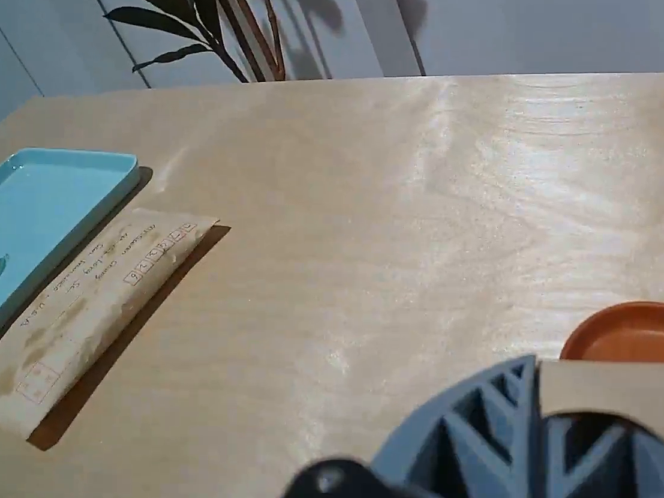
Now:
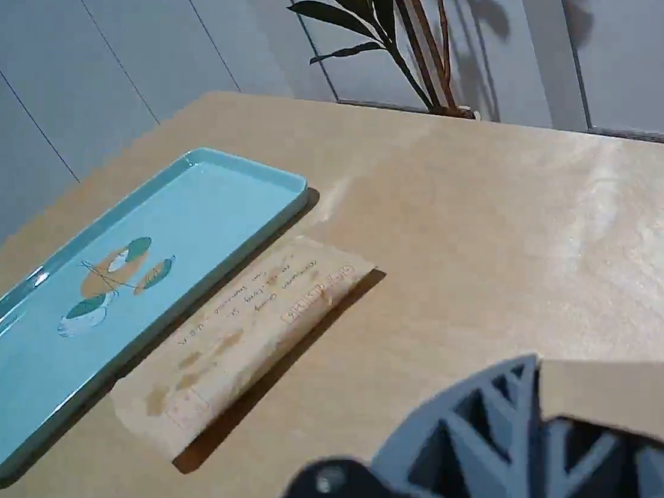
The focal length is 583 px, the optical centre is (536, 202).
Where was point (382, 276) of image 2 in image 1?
[226, 229]
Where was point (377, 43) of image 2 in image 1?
[202, 45]
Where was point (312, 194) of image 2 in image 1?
[145, 171]
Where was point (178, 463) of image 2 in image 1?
[35, 439]
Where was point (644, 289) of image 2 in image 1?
[489, 194]
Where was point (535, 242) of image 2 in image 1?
[381, 173]
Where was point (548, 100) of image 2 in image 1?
hidden
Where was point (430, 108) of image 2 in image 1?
hidden
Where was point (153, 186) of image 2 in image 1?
out of view
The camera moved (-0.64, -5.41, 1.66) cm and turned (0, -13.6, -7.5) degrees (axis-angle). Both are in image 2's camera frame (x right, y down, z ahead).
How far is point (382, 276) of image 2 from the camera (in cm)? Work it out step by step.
Same point in image 1: (226, 229)
Lens distortion: too large to triangulate
Depth by eye ≈ 40.7 cm
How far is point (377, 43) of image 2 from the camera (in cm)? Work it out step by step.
Same point in image 1: (202, 45)
Lens distortion: too large to triangulate
Depth by eye ≈ 147.9 cm
